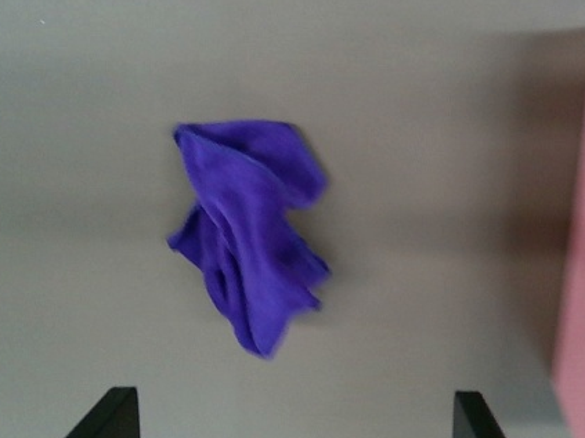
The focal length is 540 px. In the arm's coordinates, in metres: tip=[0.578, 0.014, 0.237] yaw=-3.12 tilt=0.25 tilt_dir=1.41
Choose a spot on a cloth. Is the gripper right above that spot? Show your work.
Cloth: pixel (246, 227)
Spot straight below the gripper: (333, 170)
Offset right in the image ≈ -0.053 m
Offset up in the image ≈ -0.020 m
Image right, in the arm's axes = (cos(yaw), sin(yaw)) = (cos(-3.12), sin(-3.12)) = (-1.000, -0.022)
Image up, in the arm's axes = (-sin(yaw), cos(yaw)) = (0.022, -1.000)
Move = offset right * image right + offset up * image up = -0.053 * (-1.000, -0.022) + (-0.020) * (0.022, -1.000) = (0.053, 0.021) m
Goal = tip + move = (0.578, 0.014) + (0.053, 0.021) = (0.631, 0.035) m
Distance to move = sqrt(0.053^2 + 0.021^2) = 0.057 m
Lined up (within 0.02 m)? 0.057 >= 0.02, so no
